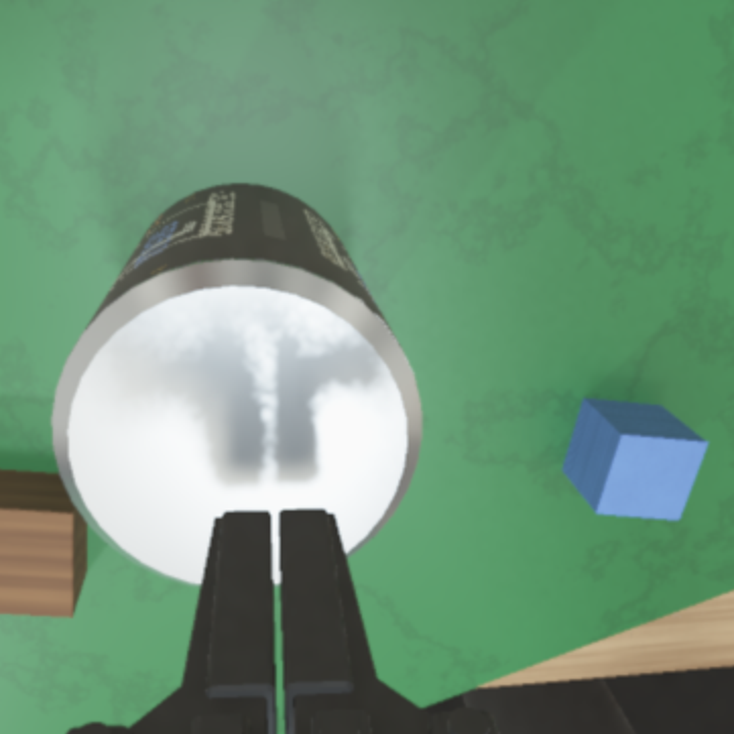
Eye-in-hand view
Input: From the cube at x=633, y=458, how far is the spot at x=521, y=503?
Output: It comes to 5.1 centimeters.
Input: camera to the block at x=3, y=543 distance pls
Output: Close to 23.6 centimeters.
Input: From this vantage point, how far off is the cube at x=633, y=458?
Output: Around 25.5 centimeters.
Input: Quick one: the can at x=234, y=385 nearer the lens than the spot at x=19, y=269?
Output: Yes
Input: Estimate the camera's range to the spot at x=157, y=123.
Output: The camera is 22.1 centimeters from the spot at x=157, y=123.
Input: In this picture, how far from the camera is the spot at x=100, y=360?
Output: That's 13.3 centimeters.
